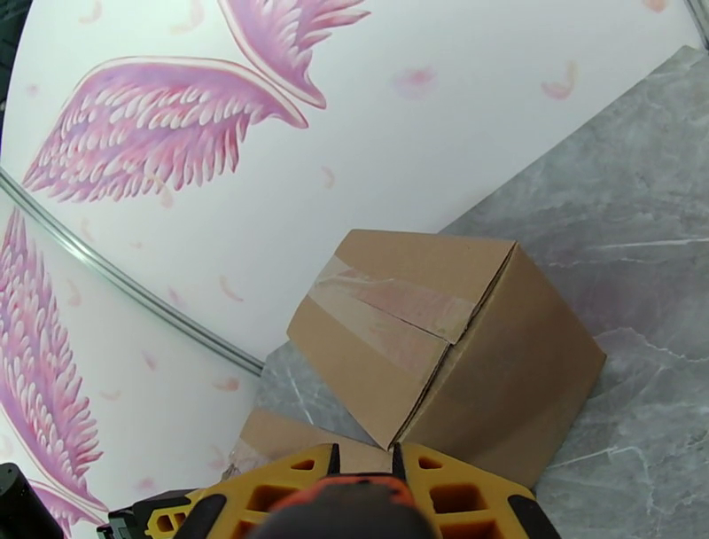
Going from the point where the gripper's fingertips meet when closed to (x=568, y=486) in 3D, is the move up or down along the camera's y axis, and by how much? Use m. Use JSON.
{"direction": "down", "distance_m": 0.119}

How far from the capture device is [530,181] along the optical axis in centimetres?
47.5

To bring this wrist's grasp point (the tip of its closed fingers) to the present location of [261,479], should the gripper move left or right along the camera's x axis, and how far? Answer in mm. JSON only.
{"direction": "left", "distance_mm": 25}

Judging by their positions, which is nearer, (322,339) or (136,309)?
(322,339)

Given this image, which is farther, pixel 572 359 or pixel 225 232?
pixel 225 232

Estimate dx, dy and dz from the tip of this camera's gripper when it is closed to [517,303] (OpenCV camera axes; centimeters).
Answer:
(8.2, -3.0, 10.5)

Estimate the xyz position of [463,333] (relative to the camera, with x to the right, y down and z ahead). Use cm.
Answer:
(5.1, 3.2, 18.5)

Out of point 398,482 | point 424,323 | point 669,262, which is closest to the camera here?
point 398,482

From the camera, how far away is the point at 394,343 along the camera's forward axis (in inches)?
8.74

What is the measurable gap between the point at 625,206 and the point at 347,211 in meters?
0.411

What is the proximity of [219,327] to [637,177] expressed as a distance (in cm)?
87.3

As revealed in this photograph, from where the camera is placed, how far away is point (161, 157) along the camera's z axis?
55.5cm

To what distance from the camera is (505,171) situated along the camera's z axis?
510 mm

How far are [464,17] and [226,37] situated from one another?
32.2 centimetres

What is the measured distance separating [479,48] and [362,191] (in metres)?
0.280

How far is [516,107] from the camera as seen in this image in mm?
443

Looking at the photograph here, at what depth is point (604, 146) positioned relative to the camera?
0.381 metres

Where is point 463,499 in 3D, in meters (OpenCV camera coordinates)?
(0.019, 0.045, 0.060)

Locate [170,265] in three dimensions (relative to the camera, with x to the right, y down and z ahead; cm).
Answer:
(-41.7, -1.0, 72.5)

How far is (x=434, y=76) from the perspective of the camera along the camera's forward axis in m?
0.434

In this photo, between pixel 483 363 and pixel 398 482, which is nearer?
pixel 398 482

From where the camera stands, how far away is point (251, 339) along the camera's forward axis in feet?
2.814

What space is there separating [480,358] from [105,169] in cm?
73.1

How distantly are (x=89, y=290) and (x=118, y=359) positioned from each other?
18.3 centimetres

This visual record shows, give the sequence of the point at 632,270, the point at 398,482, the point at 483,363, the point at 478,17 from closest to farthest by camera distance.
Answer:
the point at 398,482 → the point at 483,363 → the point at 632,270 → the point at 478,17

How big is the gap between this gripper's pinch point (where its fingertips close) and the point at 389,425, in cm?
10.4

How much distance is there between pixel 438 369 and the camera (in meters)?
0.185
